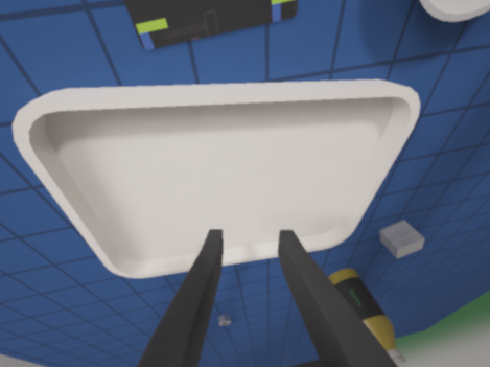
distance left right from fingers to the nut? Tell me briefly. From here, 0.031 m left.
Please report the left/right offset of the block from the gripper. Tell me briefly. Probably 0.197 m right.
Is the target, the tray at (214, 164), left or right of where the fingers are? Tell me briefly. I'd say left.
